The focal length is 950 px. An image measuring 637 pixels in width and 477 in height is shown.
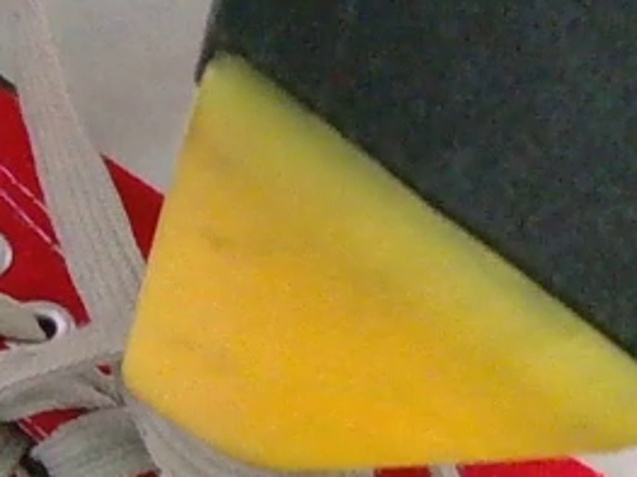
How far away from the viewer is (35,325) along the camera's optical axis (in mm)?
125

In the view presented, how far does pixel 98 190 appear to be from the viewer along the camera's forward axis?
0.431 feet

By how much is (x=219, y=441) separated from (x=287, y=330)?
0.065 ft

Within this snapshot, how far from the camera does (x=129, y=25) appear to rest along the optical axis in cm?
18.8

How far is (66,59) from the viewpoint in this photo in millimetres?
184

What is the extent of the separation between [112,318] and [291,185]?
7.5 cm

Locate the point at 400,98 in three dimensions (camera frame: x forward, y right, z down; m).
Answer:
(0.048, 0.004, -0.007)

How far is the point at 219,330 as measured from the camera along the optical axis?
6.4 cm

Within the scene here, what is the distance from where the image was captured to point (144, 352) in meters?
0.07

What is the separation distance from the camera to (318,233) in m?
0.05

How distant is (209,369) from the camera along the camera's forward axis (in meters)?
0.07

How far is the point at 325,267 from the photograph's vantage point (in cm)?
5.5

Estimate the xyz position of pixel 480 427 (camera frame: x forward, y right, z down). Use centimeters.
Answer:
(6.2, 1.0, 1.2)

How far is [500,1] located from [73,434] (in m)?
0.08

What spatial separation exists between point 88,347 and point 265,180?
0.236ft

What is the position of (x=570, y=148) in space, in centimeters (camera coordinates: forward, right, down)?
(4.8, 1.3, -0.5)

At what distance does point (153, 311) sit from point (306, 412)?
13 mm
